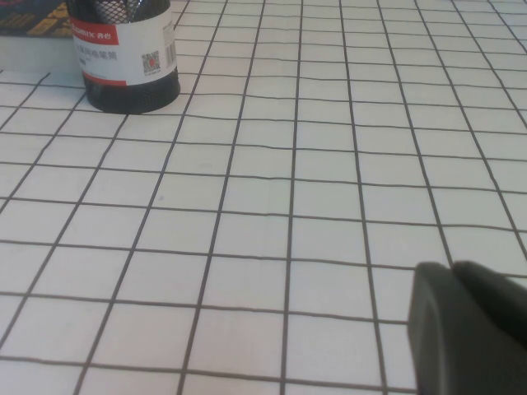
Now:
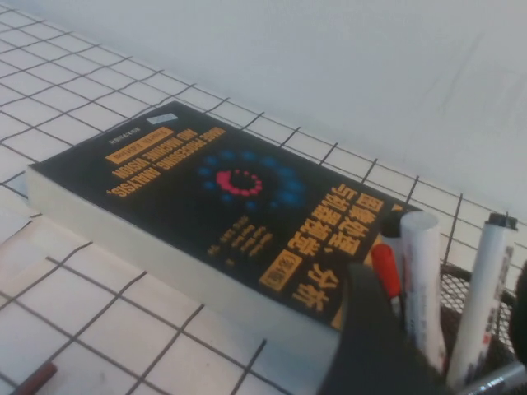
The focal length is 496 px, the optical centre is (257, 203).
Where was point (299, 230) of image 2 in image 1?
[56, 8]
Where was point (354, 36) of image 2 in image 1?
out of view
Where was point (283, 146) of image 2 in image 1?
out of view
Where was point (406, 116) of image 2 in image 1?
out of view
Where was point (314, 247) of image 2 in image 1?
[67, 13]
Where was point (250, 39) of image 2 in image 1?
out of view
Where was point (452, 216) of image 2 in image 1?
out of view
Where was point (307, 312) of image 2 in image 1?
[61, 37]
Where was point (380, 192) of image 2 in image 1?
out of view
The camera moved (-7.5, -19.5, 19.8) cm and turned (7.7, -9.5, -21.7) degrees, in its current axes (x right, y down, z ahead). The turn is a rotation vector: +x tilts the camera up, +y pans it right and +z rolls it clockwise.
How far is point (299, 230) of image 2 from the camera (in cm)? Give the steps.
Same point in image 1: (56, 8)
Lens distortion: small
Without the rotation = (56, 8) rotated by (-7.7, 9.5, 21.7) degrees = (217, 46)
Disparity in y = 46 - 230 = -184 px
Pixels from centre = 46 - 203 = -157 px
Depth = (focal length * move down - pixels from centre * move ahead) / disparity = (496 * (-19.5) - (-157) * 19.8) / (-184) = (-9672 - (-3108.6)) / (-184) = -6563.4 / (-184) = 35.7 cm
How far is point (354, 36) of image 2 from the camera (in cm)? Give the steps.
Same point in image 1: out of view, so can't triangulate
Estimated depth ≈ 51.4 cm
